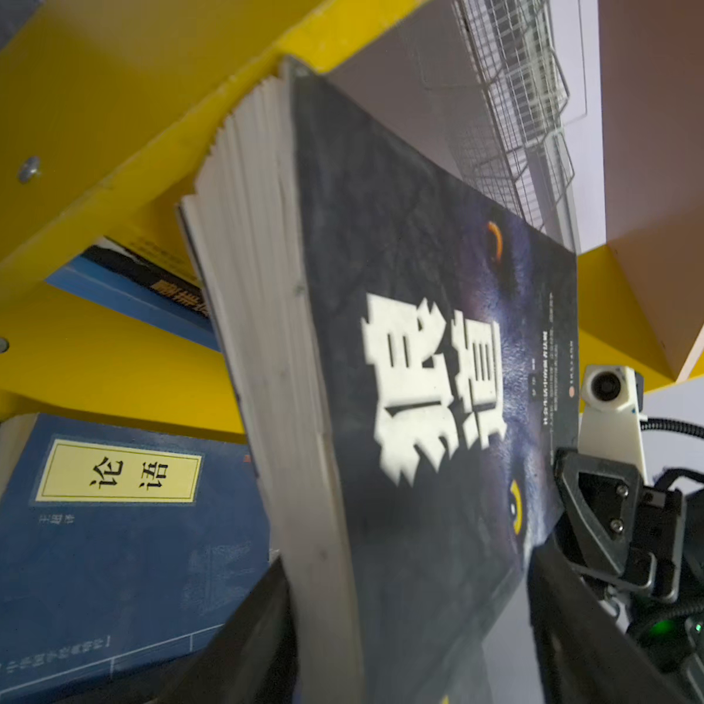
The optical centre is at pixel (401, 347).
Q1. What translation vector, in cm, points from the camera to the pale-yellow label? Axes: x right, y down, z forward.
A1. (-18.5, 7.0, 23.4)

